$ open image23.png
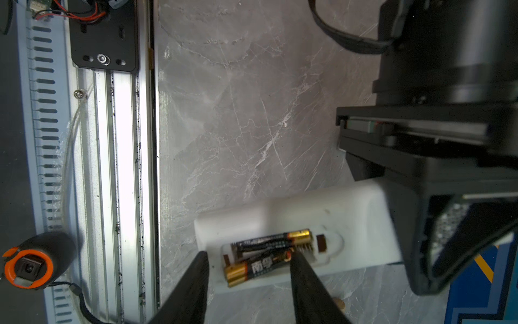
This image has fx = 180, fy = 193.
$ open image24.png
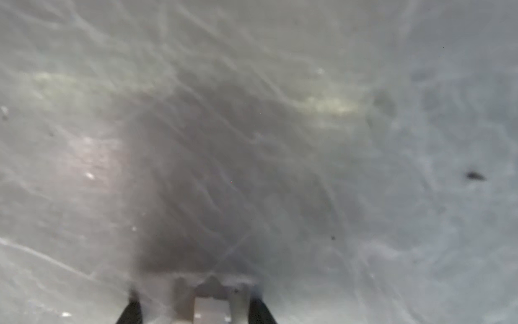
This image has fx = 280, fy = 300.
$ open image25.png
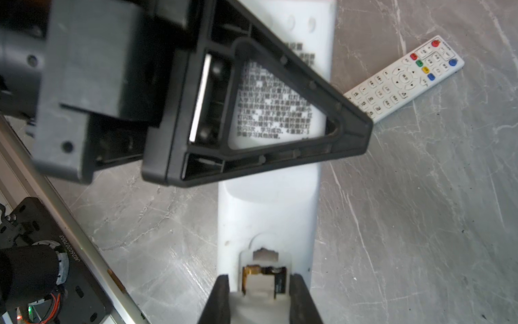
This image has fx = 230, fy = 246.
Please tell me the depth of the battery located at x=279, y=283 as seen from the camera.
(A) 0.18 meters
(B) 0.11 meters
(B)
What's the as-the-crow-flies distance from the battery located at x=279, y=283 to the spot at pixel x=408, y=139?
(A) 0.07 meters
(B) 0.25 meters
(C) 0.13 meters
(B)
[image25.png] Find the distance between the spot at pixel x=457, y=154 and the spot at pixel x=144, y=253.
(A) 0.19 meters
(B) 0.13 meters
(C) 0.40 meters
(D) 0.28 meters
(C)
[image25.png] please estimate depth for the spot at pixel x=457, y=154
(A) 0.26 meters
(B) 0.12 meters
(A)
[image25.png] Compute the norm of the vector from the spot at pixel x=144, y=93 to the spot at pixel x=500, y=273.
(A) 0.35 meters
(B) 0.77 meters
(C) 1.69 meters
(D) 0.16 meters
(A)
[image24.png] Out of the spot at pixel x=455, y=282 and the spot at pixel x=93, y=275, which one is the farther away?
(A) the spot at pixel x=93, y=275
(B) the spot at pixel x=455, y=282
(B)
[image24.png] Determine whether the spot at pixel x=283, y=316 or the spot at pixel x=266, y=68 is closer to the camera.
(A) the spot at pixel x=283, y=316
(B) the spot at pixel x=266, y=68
(B)
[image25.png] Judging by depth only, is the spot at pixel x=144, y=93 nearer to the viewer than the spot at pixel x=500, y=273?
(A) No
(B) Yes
(B)
